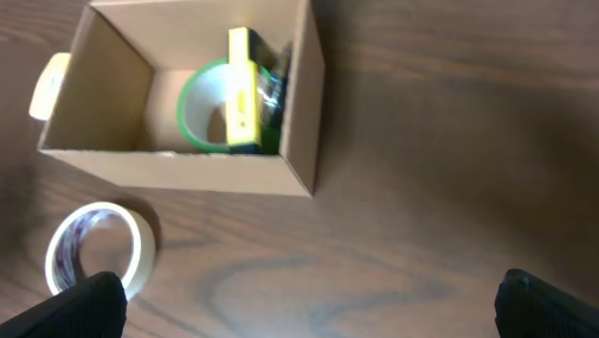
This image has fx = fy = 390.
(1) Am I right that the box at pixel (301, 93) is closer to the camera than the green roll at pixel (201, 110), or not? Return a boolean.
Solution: true
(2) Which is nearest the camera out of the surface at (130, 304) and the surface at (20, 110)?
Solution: the surface at (130, 304)
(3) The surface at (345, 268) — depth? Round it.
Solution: 31 cm
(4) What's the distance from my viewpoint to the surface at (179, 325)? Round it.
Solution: 32 cm
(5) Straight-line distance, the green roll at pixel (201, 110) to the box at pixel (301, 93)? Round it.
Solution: 12 cm
